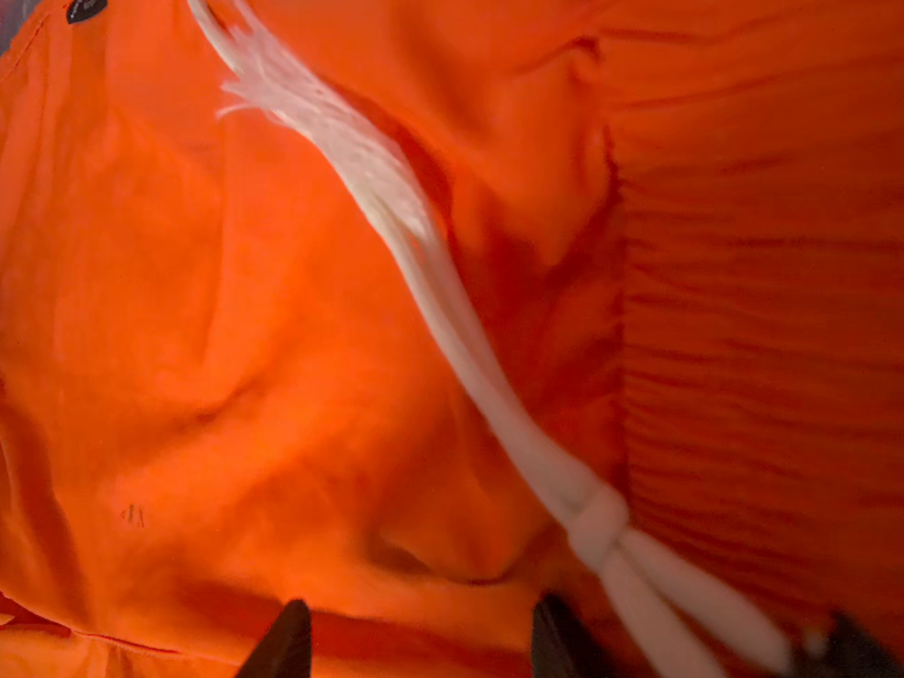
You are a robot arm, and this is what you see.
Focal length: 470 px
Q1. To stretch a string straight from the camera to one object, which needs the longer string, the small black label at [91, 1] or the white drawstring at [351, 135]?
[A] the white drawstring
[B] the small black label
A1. [B]

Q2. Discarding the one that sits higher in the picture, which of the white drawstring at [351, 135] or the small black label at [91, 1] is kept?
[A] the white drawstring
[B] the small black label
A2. [A]

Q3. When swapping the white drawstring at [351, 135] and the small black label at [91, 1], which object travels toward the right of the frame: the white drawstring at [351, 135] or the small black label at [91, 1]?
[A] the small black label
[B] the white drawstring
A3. [A]

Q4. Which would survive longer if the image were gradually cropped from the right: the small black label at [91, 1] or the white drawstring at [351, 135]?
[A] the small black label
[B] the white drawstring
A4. [A]

